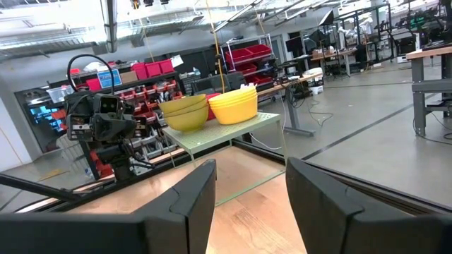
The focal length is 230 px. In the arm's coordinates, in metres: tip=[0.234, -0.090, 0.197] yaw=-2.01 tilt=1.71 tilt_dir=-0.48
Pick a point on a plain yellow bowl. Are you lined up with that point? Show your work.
Plain yellow bowl: pixel (187, 122)
Going straight down, the gripper lands: below the image
Error right in the image ≈ -0.112 m
Error up in the image ≈ 0.415 m
Image right, in the arm's axes = (cos(yaw), sin(yaw)) = (cos(-2.01), sin(-2.01)) = (-0.425, -0.905)
Image up, in the arm's axes = (-sin(yaw), cos(yaw)) = (0.905, -0.425)
Move = error right * image right + error up * image up = -0.112 * (-0.425, -0.905) + 0.415 * (0.905, -0.425) = (0.423, -0.075) m
Goal = tip + move = (0.234, -0.090) + (0.423, -0.075) = (0.657, -0.165) m
Length of the move = sqrt(0.423^2 + (-0.075)^2) = 0.430 m
Lined up (within 0.02 m)? 0.430 >= 0.02, so no
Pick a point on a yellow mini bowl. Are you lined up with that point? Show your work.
Yellow mini bowl: pixel (200, 105)
Going straight down, the gripper lands: below the image
Error right in the image ≈ -0.074 m
Error up in the image ≈ 0.423 m
Image right, in the arm's axes = (cos(yaw), sin(yaw)) = (cos(-2.01), sin(-2.01)) = (-0.425, -0.905)
Image up, in the arm's axes = (-sin(yaw), cos(yaw)) = (0.905, -0.425)
Move = error right * image right + error up * image up = -0.074 * (-0.425, -0.905) + 0.423 * (0.905, -0.425) = (0.414, -0.113) m
Goal = tip + move = (0.234, -0.090) + (0.414, -0.113) = (0.648, -0.203) m
Length of the move = sqrt(0.414^2 + (-0.113)^2) = 0.429 m
Lined up (within 0.02 m)? 0.429 >= 0.02, so no
